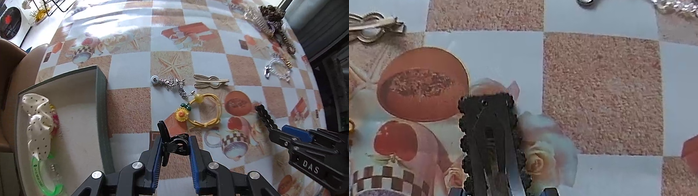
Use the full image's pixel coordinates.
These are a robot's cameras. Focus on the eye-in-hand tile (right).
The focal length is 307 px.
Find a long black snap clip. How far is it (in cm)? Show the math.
Position in the image: (497, 174)
Endpoints: (465, 183), (524, 171)
Size in pixels = √((524 − 465)² + (183 − 171)²) = 60 px
True size ≈ 2.5 cm
Depth = focal length × true size ÷ size in pixels = 307 × 2.5 ÷ 60 = 12.8 cm
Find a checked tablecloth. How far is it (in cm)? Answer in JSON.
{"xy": [604, 100], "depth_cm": 15.1}
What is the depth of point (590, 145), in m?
0.150
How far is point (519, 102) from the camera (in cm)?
15.5
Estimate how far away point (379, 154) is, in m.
0.159
